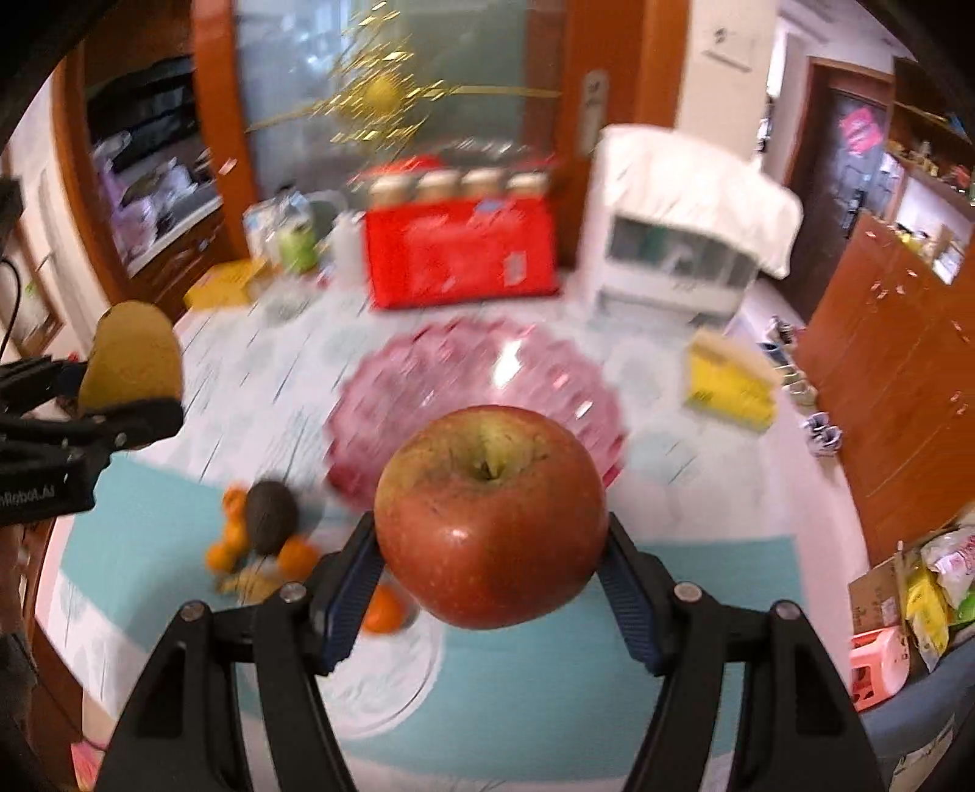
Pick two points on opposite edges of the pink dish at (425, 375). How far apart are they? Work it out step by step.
Actual size ≈ 28.0 cm
Opposite edges: (326, 422), (615, 394)
Apparent size = √((615 − 326)² + (422 − 394)²) = 290 px
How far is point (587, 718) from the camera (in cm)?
22.6
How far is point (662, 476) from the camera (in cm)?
37.5
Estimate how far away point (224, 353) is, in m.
0.491
